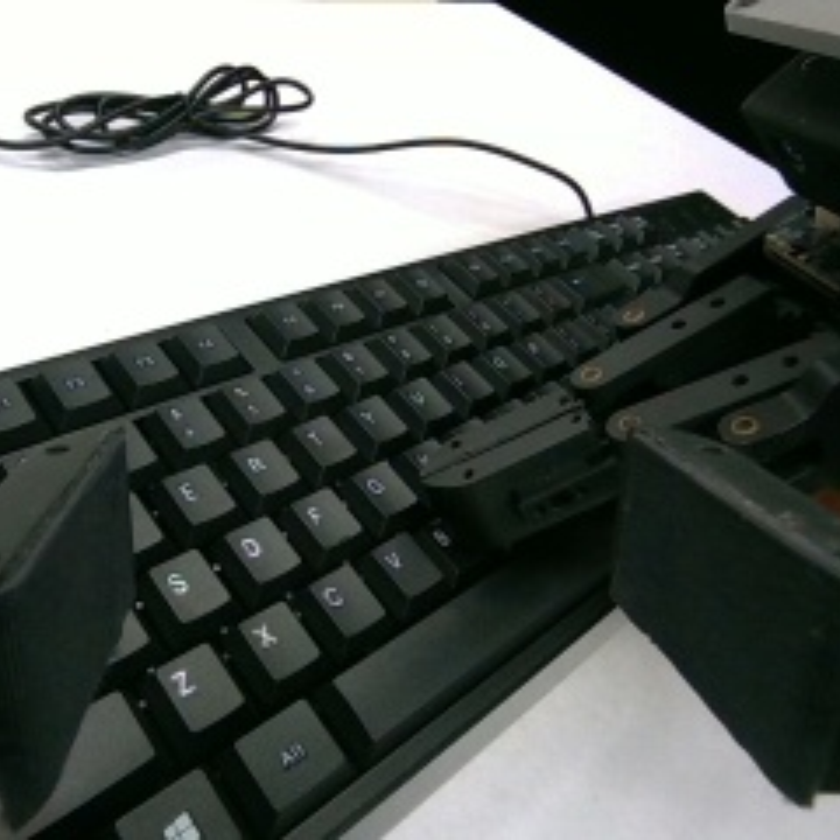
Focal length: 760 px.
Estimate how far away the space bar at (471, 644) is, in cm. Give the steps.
Real span ≈ 1.7 cm
Endpoints: (442, 605), (490, 670)
Span in the image = √((490 − 442)² + (670 − 605)²) = 81 px
Depth = focal length × real span / span in the image = 760 × 1.7 / 81 = 16.0 cm
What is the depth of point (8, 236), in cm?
25.2
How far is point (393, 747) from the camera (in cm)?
15.1
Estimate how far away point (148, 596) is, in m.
0.155
